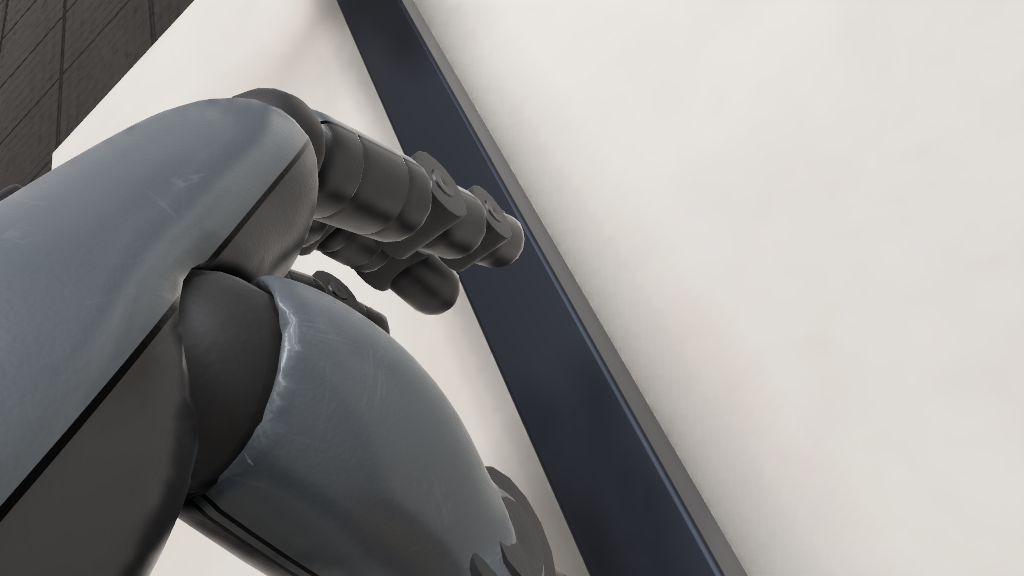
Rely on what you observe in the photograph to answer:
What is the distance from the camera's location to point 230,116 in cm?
11.3

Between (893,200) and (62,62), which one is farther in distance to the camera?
(62,62)

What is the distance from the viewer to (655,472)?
0.230 m

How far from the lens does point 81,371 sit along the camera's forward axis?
0.217ft

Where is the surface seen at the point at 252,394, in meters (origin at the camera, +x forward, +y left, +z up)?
(0.083, 0.027, -0.011)

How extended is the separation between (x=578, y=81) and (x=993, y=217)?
181mm

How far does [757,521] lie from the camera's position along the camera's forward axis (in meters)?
0.233

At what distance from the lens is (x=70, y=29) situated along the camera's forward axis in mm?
3768

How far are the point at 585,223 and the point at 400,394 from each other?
233 millimetres

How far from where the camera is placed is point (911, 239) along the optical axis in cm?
24.1

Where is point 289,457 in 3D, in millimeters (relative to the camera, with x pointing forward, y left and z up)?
(84, 23, -18)

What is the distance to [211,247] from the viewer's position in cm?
9.0

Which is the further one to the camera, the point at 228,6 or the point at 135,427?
the point at 228,6

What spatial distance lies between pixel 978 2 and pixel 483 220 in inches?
7.43

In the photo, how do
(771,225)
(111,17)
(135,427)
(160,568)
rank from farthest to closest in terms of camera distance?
(111,17) > (160,568) > (771,225) > (135,427)

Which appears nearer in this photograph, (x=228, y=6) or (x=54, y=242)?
(x=54, y=242)

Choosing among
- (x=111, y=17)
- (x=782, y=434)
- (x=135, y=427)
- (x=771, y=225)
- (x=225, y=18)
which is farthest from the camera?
(x=111, y=17)

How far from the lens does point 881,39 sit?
275 mm

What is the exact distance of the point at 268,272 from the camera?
0.104m

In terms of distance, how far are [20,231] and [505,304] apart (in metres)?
0.221

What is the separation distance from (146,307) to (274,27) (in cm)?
53.9

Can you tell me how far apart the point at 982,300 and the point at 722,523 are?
0.096 m

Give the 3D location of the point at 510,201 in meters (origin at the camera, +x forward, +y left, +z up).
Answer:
(0.313, 0.001, 0.034)
